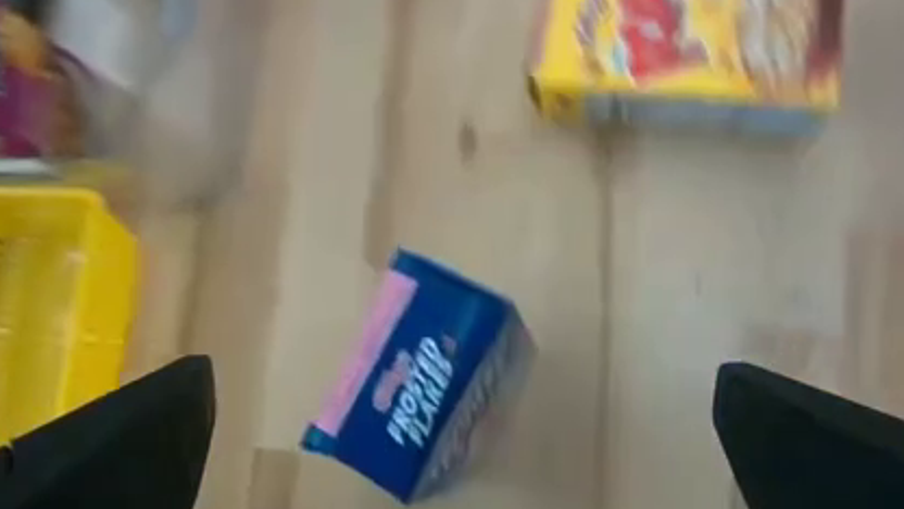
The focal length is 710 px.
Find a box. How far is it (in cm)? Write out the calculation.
Pixel: (689, 31)
Endpoints: (542, 23), (839, 41)
Apparent size = √((839 − 542)² + (41 − 23)²) = 298 px
Physical size ≈ 11.9 cm
Distance = focal length × physical size ÷ apparent size = 710 × 11.9 ÷ 298 = 28.4 cm
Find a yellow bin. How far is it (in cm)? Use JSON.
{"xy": [14, 270], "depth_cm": 39.9}
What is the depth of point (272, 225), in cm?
37.1
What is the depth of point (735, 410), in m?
0.102
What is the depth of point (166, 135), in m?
0.396
